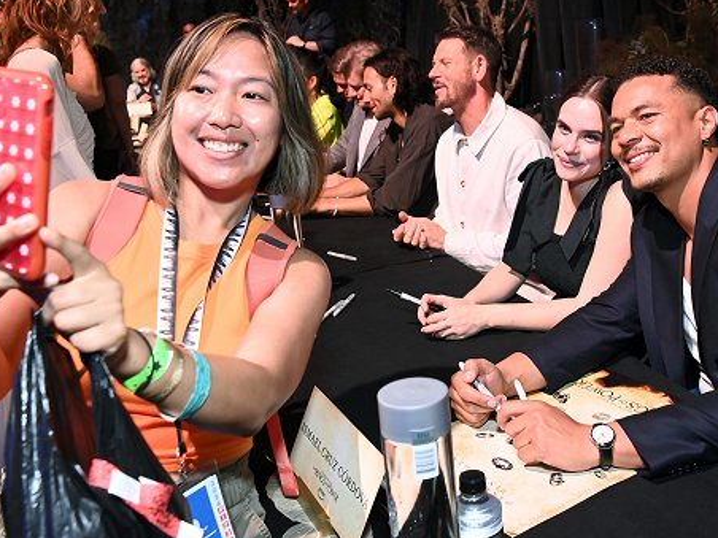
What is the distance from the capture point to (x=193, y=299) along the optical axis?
1.17 m

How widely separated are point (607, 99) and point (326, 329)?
95cm

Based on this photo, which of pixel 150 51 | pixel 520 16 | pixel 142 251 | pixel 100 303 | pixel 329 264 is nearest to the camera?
pixel 100 303

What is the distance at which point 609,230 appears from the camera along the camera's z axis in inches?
75.5

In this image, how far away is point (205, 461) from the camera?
1.12 meters

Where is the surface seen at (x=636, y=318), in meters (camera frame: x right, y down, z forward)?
(0.54, 0.10, 1.62)

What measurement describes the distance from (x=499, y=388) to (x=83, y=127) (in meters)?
1.31

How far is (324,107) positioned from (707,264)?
362cm

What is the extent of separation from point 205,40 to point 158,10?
994 centimetres

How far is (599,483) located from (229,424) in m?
0.52

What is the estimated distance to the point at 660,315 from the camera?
5.06ft

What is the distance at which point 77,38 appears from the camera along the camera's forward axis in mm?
2611

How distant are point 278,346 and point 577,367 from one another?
68 centimetres

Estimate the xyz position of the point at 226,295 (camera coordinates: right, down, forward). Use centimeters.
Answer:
(-18, 4, 115)

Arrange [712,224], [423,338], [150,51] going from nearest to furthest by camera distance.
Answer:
[712,224], [423,338], [150,51]

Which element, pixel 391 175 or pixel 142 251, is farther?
pixel 391 175

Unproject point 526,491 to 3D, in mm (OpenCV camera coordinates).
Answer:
(227, 300, 1129)

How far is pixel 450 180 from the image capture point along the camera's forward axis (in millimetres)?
3088

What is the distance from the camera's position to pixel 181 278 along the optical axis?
119 cm

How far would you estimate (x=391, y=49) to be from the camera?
388 cm

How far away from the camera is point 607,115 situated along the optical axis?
2.15 metres

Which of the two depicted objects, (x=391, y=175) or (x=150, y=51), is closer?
(x=391, y=175)

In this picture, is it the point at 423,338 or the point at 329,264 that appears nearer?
the point at 423,338
